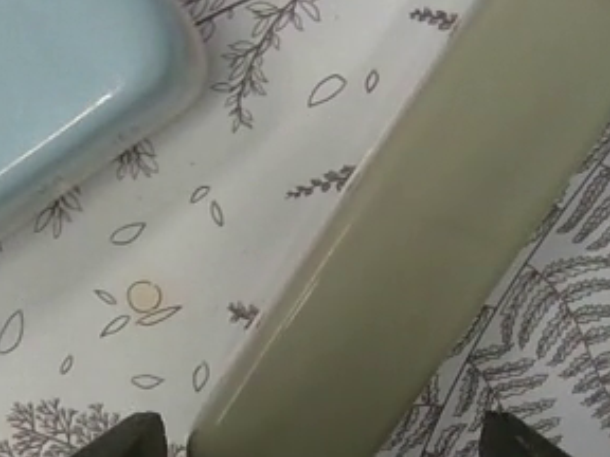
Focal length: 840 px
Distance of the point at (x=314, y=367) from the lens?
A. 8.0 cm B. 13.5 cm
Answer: B
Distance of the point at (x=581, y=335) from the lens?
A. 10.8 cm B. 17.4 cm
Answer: B
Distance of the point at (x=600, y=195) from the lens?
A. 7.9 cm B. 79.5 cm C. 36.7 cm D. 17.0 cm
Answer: D
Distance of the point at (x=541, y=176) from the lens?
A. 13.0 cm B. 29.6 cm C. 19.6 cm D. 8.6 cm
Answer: A
